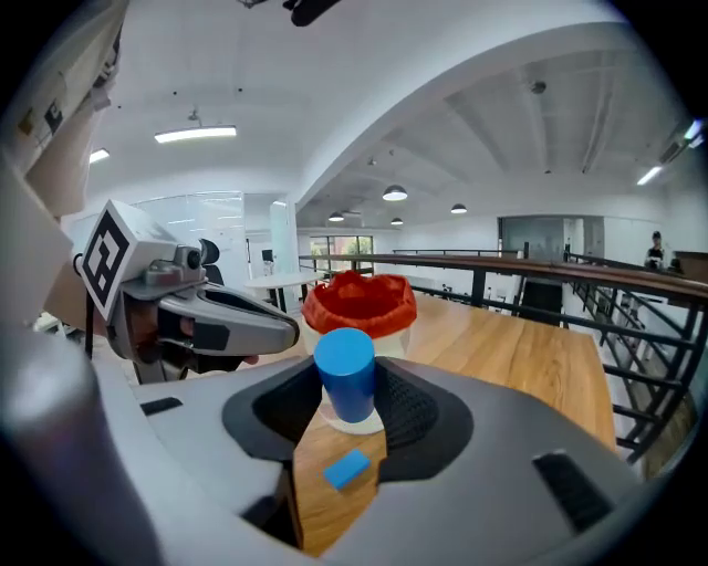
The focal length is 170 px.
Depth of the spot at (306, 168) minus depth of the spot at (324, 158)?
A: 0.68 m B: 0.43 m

A

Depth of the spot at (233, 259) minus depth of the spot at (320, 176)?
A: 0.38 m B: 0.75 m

B

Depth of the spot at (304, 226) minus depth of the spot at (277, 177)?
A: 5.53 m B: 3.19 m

B

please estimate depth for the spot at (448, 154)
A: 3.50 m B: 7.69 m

A

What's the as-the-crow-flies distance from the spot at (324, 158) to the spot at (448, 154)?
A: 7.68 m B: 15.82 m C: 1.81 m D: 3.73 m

D

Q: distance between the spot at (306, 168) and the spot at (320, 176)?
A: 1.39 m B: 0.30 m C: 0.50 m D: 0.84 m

D

